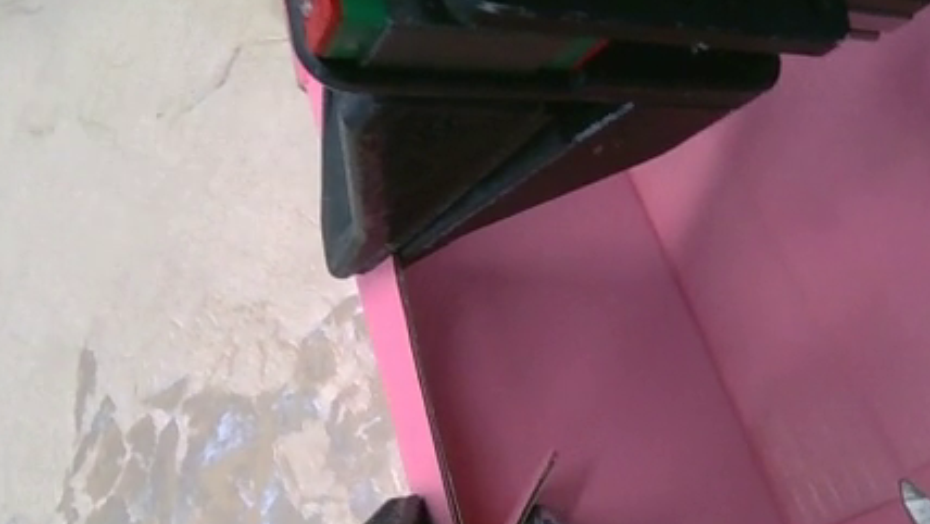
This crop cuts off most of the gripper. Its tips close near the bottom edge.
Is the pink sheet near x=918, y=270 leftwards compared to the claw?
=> Nope.
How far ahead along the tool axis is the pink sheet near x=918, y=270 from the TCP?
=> 52 mm.
